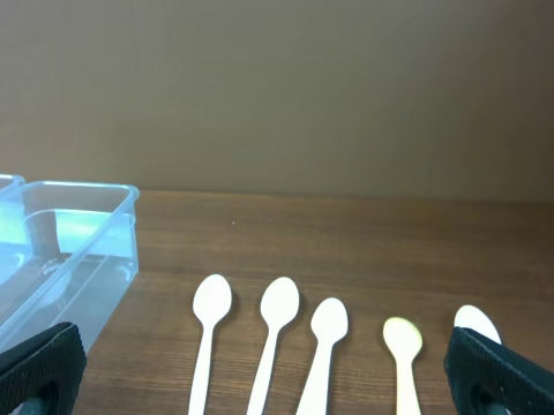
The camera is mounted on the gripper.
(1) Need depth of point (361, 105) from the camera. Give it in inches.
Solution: I'd estimate 23 inches.
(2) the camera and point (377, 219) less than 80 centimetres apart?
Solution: Yes
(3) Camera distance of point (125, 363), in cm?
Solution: Looks like 31 centimetres.
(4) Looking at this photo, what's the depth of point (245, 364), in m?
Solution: 0.32 metres.
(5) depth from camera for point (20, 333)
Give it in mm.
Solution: Around 222 millimetres.
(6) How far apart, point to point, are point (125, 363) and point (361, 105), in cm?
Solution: I get 47 centimetres.
